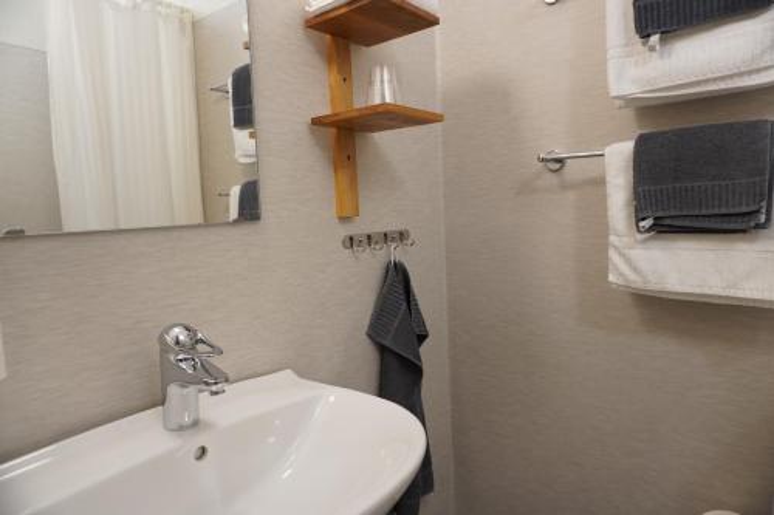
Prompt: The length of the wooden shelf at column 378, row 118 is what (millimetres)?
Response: Best guess, 214 millimeters.

